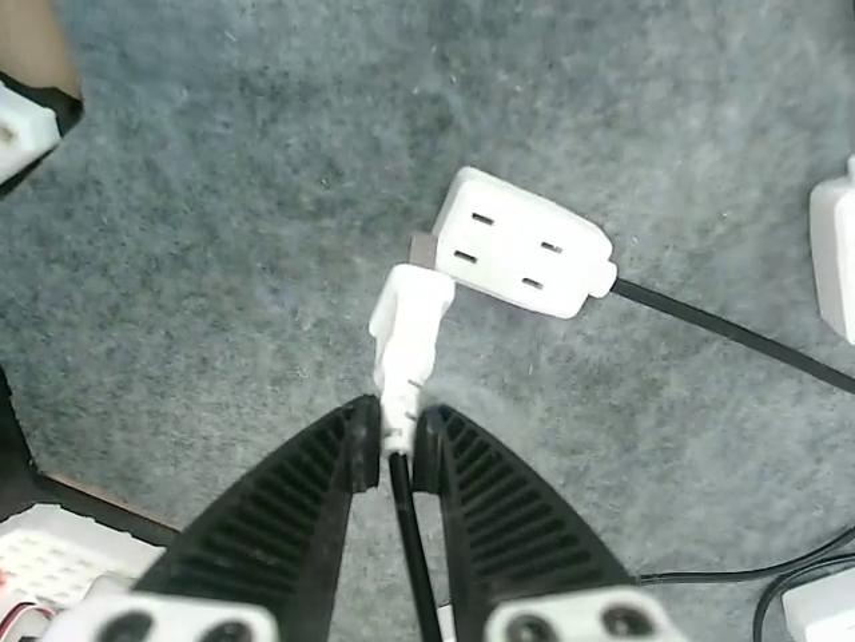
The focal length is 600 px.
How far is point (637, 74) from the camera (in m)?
0.170
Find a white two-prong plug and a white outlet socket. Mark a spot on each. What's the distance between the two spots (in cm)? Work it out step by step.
White two-prong plug: pixel (410, 313), depth ≈ 14.2 cm
White outlet socket: pixel (524, 245), depth ≈ 17.2 cm
Difference across the image ≈ 3.7 cm
Depth difference = 17.2 - 14.2 = 3.0 cm
Total distance = sqrt(difference across the image^2 + depth difference^2) = sqrt(3.7^2 + 3.0^2) = 4.8 cm
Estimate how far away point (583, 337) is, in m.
0.208
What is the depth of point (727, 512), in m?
0.242
